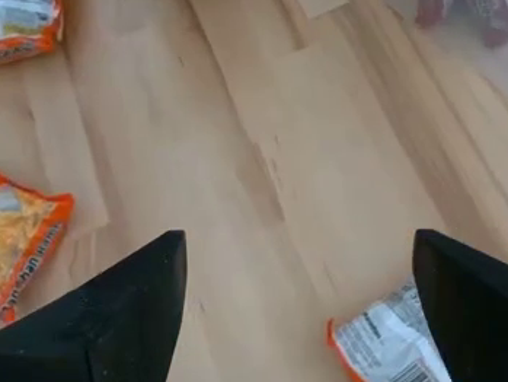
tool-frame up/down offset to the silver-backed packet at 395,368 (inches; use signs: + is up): -7
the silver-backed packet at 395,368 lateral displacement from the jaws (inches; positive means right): +3
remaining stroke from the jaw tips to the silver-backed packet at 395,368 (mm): 141
